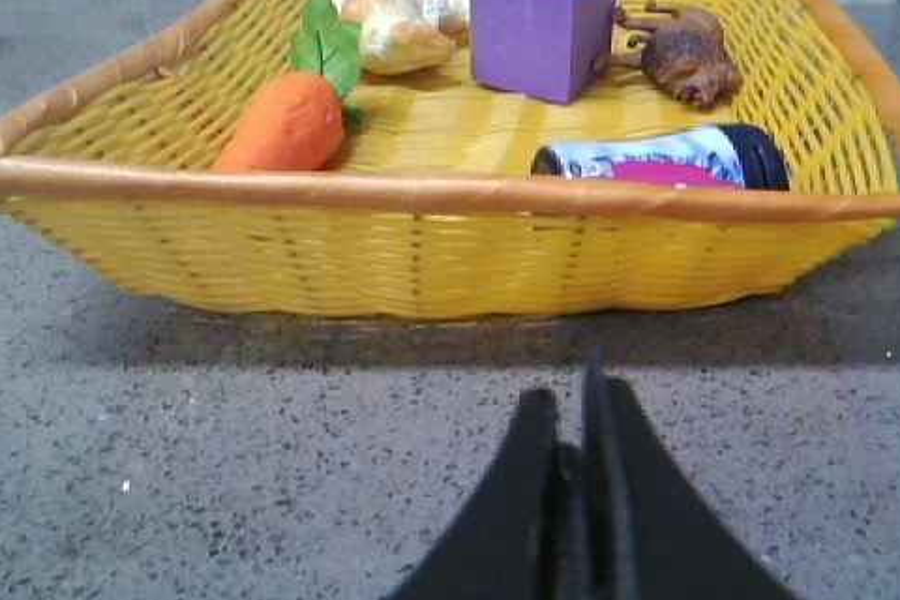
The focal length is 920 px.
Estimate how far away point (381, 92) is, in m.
0.492
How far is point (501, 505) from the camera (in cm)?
8.3
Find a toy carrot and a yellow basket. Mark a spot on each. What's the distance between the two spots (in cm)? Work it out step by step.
Toy carrot: at (289, 130), depth ≈ 37.0 cm
Yellow basket: at (426, 224), depth ≈ 25.2 cm
Gap in the image plane ≈ 8.0 cm
Depth gap = 37.0 - 25.2 = 11.8 cm
Distance = sqrt(gap in the image plane^2 + depth gap^2) = sqrt(8.0^2 + 11.8^2) = 14.3 cm
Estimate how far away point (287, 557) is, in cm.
21.4
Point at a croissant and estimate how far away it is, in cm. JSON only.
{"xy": [413, 14], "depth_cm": 50.5}
